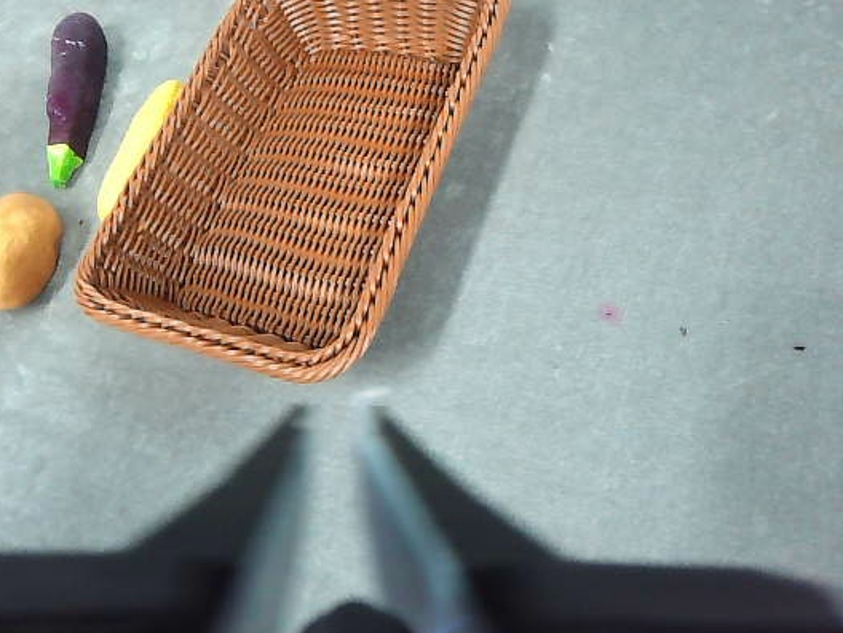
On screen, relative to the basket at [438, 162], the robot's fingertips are lower.
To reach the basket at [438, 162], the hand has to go right.
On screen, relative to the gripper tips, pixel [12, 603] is lower.
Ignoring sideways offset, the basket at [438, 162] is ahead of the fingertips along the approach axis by 0.28 metres.
